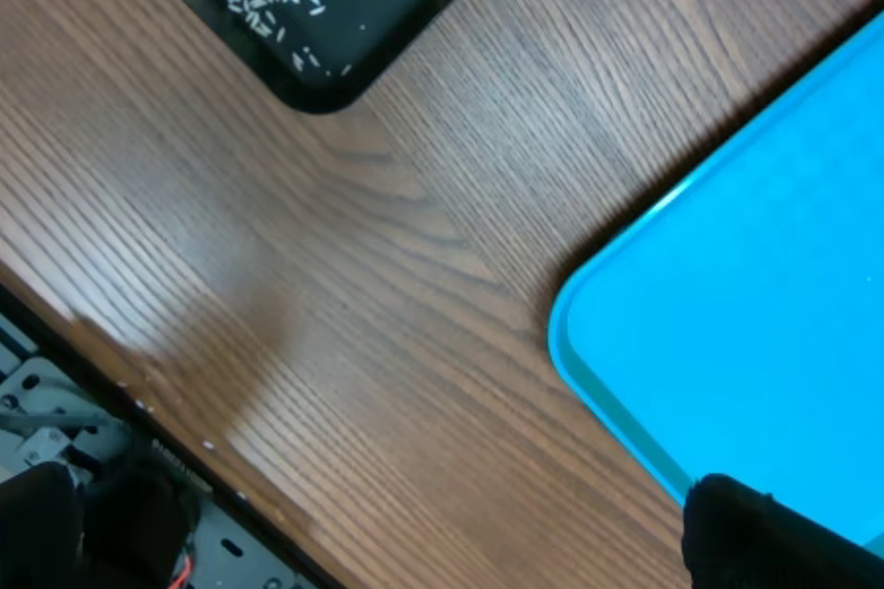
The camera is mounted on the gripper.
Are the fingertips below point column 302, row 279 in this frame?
Yes.
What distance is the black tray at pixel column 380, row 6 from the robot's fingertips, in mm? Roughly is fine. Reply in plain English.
Distance from the fingertips to the black tray: 262 mm.
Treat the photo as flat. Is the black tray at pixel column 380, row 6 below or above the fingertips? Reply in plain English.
The black tray at pixel column 380, row 6 appears above the fingertips in the photo.
